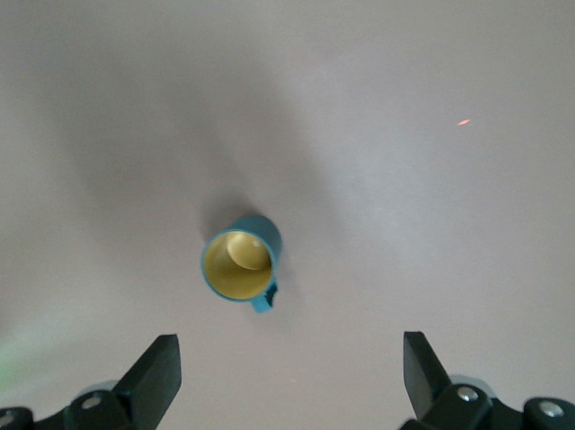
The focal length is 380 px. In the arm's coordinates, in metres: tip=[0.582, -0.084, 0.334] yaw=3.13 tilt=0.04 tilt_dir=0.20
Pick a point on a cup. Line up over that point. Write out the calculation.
Cup: pixel (241, 255)
Where the gripper would land: (315, 215)
Gap right in the image ≈ -0.093 m
Gap up in the image ≈ -0.048 m
Image right, in the arm's axes = (cos(yaw), sin(yaw)) = (cos(3.13), sin(3.13)) = (-1.000, 0.012)
Image up, in the arm's axes = (-sin(yaw), cos(yaw)) = (-0.012, -1.000)
Move = gap right × image right + gap up × image up = -0.093 × (-1.000, 0.012) + (-0.048) × (-0.012, -1.000) = (0.094, 0.047) m
Target = tip + move = (0.582, -0.084) + (0.094, 0.047) = (0.676, -0.037) m
Distance to move = √(0.094² + 0.047²) = 0.105 m
Lined up before moving (within 0.02 m)? 0.105 ≥ 0.02, so no
